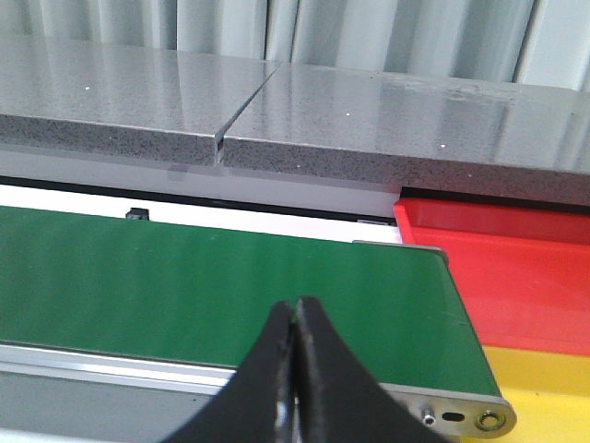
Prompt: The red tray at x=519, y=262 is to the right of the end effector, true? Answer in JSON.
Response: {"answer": true}

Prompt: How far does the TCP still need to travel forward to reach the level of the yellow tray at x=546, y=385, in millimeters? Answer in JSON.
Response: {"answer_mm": 159}

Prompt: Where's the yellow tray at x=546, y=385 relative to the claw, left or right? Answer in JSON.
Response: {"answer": "right"}

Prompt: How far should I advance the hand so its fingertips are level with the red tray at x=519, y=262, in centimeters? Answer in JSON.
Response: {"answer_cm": 33.8}

